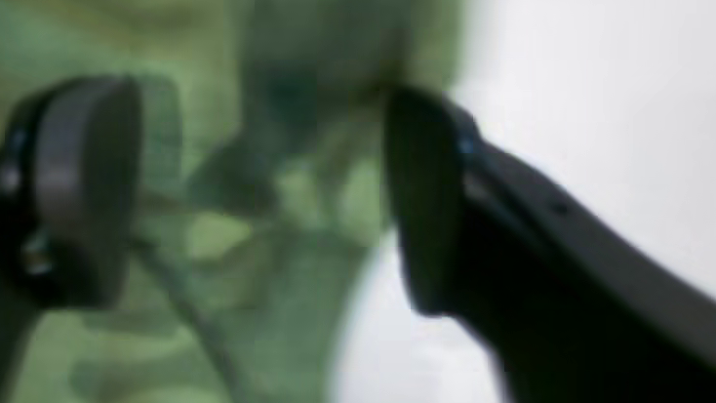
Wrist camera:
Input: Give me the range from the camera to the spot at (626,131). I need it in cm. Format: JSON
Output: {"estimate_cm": 15.2}
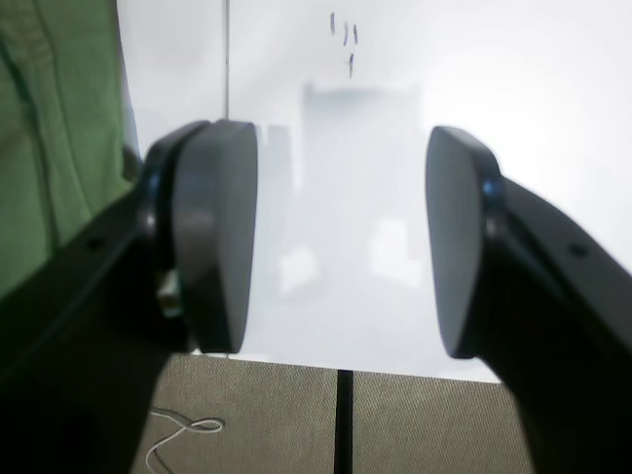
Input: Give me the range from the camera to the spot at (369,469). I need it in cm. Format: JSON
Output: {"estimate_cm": 113.7}
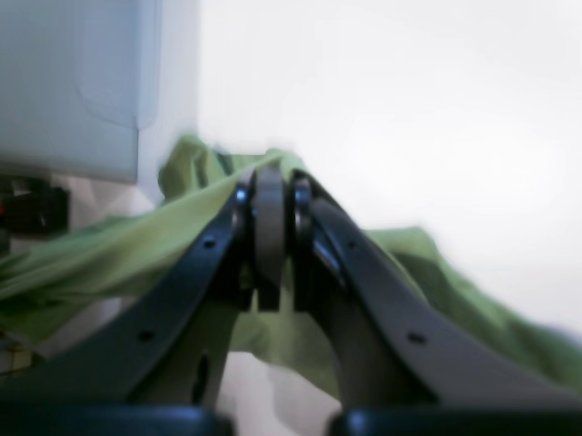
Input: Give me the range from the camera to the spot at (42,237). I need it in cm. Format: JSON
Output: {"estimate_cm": 78.9}
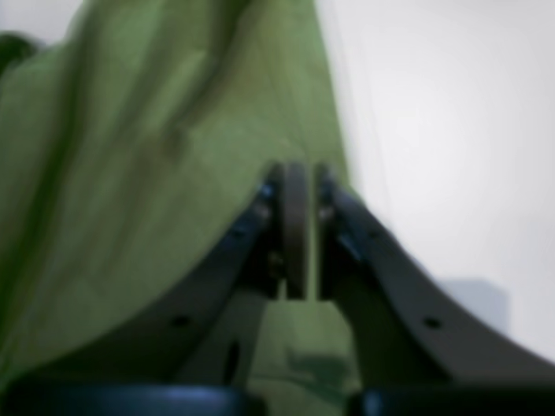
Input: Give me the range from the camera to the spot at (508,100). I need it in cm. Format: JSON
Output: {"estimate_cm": 17.9}
